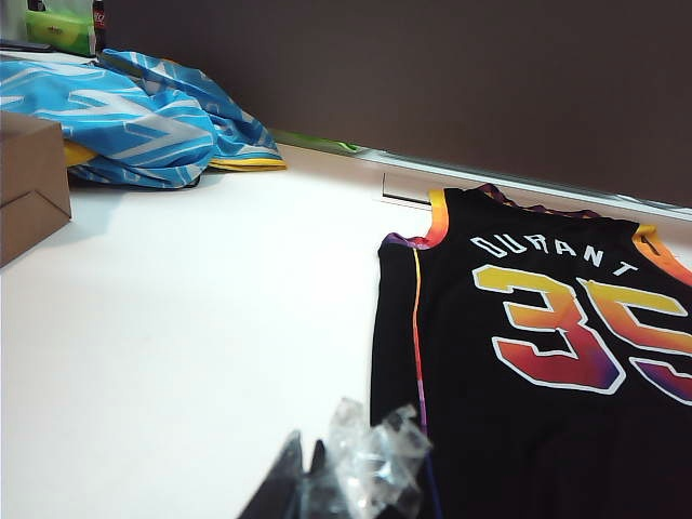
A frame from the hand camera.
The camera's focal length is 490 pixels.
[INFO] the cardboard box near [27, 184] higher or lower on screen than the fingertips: higher
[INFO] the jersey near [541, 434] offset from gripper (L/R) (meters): right by 0.13
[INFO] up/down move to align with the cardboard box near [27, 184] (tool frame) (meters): down by 0.06
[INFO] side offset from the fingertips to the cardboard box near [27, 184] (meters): left by 0.26
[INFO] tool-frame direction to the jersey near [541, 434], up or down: down
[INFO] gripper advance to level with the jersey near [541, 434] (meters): 0.16
